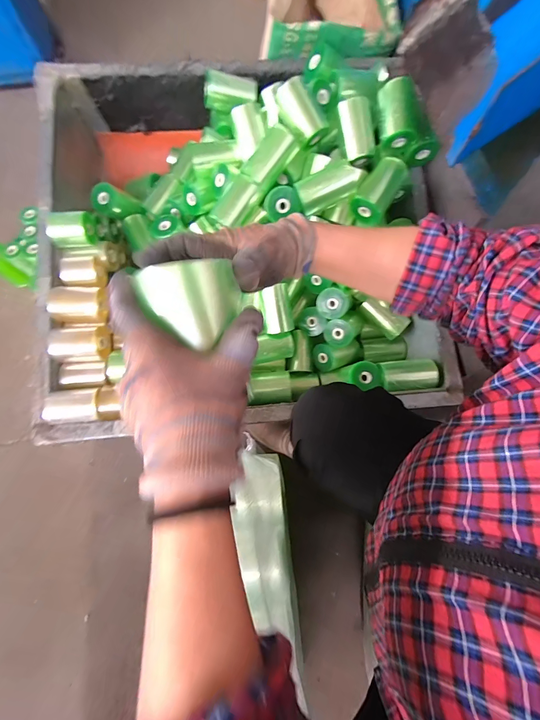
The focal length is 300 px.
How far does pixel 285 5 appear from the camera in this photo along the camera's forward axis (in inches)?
25.70

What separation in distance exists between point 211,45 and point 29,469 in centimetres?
223.8

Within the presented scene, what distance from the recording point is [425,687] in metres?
0.159

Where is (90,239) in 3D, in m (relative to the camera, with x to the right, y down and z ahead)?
(-0.371, -0.248, 0.623)

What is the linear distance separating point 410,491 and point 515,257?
21.8 cm

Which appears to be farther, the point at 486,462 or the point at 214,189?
the point at 214,189

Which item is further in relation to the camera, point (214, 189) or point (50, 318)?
point (214, 189)

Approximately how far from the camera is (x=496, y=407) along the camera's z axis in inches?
8.64

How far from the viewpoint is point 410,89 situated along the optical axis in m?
0.581

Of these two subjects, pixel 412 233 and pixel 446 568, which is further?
pixel 412 233

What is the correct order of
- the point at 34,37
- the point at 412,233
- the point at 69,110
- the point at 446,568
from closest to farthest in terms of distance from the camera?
the point at 446,568 < the point at 412,233 < the point at 69,110 < the point at 34,37

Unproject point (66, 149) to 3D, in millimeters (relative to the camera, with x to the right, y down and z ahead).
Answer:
(-509, -527, 754)

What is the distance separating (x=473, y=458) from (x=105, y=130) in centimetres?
106.4

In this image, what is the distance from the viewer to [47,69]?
658 millimetres

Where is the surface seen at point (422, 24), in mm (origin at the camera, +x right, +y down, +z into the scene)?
(271, -599, 538)

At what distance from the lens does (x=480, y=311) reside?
274mm

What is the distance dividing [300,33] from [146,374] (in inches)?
34.11

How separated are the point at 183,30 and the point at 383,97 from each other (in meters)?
1.712

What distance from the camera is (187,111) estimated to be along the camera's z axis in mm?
772

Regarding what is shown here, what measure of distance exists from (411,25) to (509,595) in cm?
84.0

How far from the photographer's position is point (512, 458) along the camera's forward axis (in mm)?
184

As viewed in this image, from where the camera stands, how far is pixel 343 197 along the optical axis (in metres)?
0.592

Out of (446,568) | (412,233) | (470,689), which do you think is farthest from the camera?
(412,233)
